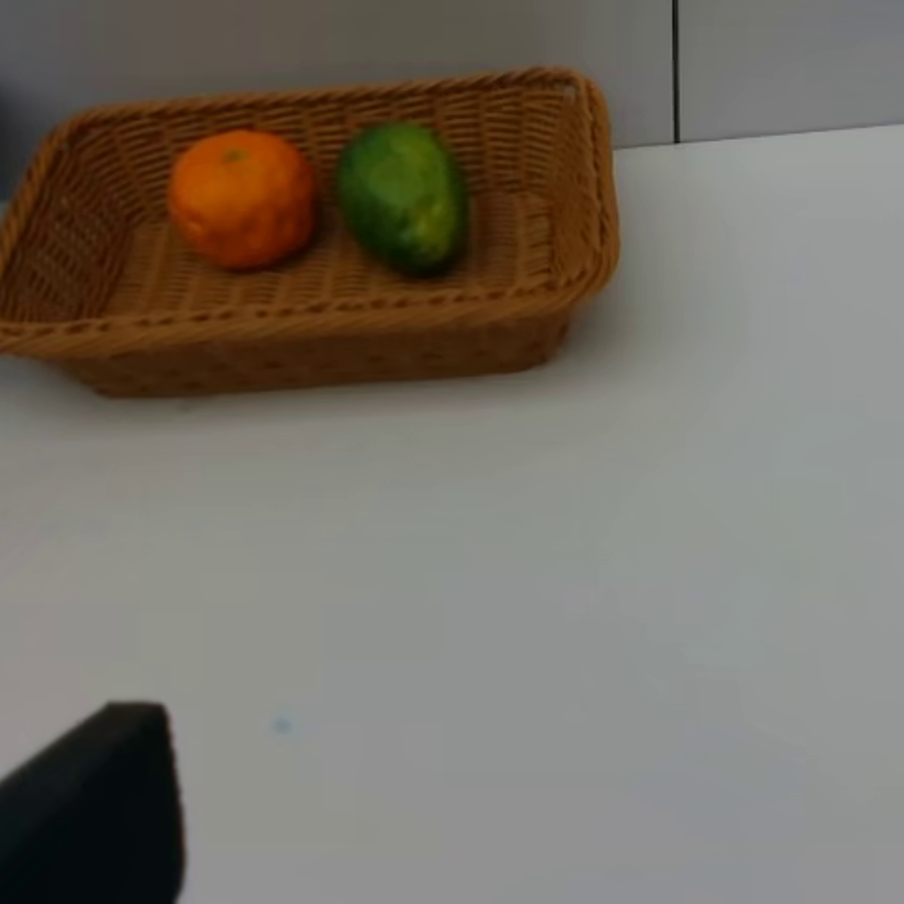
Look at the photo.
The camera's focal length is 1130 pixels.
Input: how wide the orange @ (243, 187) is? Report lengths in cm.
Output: ~7.1 cm
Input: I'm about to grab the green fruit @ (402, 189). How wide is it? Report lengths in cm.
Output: ~6.4 cm
